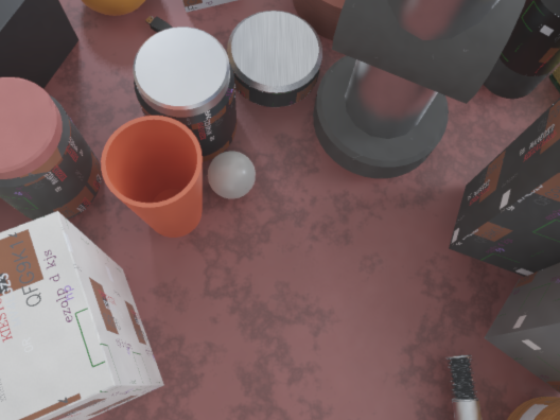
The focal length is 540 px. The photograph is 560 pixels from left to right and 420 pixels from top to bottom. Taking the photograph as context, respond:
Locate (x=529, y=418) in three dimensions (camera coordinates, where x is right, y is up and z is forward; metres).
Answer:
(0.179, -0.149, 0.389)

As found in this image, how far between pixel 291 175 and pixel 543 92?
26.0 cm

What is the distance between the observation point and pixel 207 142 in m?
0.439

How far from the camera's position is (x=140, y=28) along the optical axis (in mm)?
516

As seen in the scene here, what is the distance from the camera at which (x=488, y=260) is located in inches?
17.90

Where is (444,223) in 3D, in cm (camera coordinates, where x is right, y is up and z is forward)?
(14.4, -1.1, 47.1)

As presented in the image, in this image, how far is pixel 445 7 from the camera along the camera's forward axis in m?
0.280

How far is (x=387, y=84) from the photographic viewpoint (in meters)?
0.381

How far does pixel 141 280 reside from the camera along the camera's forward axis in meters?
0.444

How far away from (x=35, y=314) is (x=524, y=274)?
374 mm

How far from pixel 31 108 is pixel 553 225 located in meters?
0.355

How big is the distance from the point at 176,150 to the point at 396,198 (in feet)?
0.646

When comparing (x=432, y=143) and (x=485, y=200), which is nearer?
(x=485, y=200)

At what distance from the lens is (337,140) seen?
453 millimetres

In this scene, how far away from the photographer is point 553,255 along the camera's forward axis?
1.305 ft

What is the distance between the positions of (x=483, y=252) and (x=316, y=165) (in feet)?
0.518

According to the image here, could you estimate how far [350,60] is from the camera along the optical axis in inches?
18.74

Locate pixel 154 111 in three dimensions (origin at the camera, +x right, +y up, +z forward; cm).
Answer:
(-9.3, 7.3, 40.1)

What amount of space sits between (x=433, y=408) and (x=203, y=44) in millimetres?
330
